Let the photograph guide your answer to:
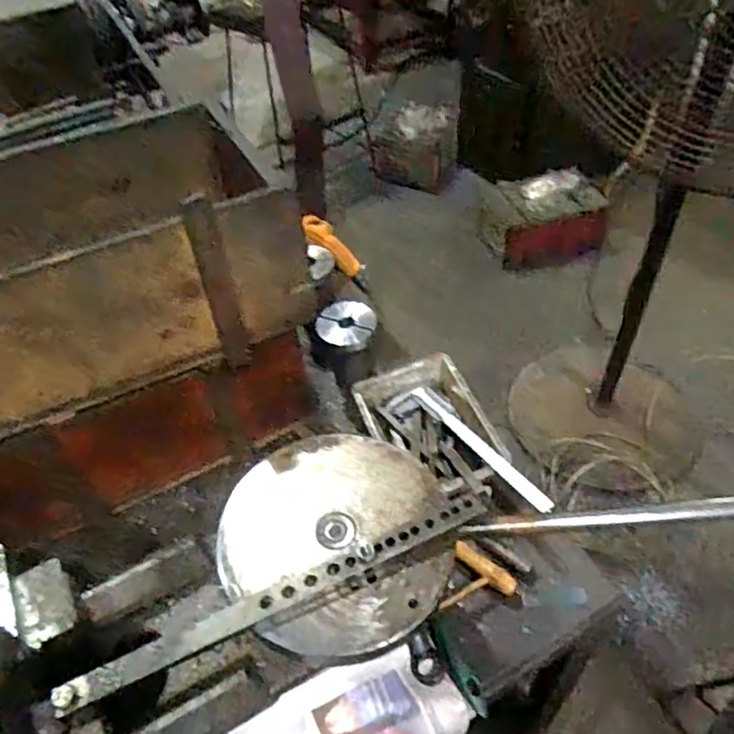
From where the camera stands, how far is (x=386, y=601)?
1.531ft

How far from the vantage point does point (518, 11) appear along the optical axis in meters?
2.18

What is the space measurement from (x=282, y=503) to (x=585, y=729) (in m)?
0.95

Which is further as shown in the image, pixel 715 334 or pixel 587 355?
pixel 587 355

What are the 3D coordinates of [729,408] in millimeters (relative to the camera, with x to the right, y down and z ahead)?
(961, 109, 1650)

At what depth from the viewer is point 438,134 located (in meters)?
2.39

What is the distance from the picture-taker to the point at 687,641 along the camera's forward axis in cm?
123.6

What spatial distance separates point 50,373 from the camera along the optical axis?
1.762ft

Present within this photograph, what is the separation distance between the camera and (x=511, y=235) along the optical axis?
2.14 metres

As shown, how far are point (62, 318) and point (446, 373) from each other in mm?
424

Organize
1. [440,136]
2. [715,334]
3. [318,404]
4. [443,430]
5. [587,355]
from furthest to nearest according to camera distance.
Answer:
1. [440,136]
2. [587,355]
3. [715,334]
4. [318,404]
5. [443,430]

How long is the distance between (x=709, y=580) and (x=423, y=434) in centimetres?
96.7

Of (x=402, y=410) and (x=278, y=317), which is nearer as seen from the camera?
(x=278, y=317)

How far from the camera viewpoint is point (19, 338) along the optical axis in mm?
509

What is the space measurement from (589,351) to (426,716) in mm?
1639

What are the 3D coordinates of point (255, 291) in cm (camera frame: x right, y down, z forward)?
(-10.4, -7.0, 57.7)

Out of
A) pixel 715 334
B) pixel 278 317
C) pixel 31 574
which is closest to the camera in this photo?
pixel 31 574

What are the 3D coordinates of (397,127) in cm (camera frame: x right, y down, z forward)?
(12.2, -96.0, 249.8)

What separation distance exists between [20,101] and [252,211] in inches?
32.96

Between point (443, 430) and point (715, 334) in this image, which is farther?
point (715, 334)

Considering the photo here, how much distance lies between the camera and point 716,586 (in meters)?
1.30

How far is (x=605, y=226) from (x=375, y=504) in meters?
1.78

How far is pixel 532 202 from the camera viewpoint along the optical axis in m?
2.10
